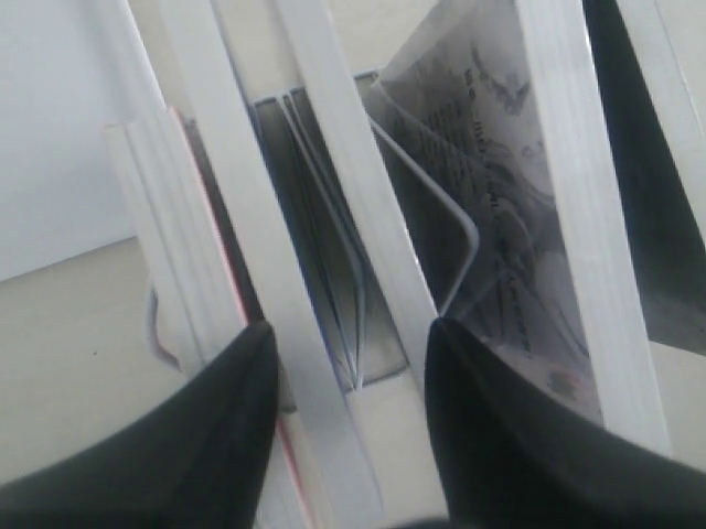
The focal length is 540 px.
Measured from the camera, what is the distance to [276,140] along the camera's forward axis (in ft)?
1.093

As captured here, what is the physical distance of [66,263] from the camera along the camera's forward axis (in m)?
0.322

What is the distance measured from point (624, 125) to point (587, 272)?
45 mm

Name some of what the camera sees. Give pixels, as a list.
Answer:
- wire divider (469, 238)

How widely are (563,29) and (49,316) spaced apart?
311mm

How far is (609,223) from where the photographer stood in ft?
0.459

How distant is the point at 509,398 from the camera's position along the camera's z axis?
83 mm

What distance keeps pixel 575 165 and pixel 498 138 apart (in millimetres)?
28

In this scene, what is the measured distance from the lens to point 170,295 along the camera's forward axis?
121 millimetres

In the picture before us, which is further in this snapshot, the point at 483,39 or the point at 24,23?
the point at 24,23

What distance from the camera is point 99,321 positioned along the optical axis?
325mm

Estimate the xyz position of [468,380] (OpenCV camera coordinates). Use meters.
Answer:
(0.019, 0.023, 0.089)

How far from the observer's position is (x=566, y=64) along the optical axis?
0.135 meters

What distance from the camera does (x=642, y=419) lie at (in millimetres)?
143

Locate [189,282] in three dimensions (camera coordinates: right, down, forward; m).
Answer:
(-0.036, 0.010, 0.121)

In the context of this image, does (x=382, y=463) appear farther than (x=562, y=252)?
Yes

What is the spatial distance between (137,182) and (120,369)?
0.796 ft
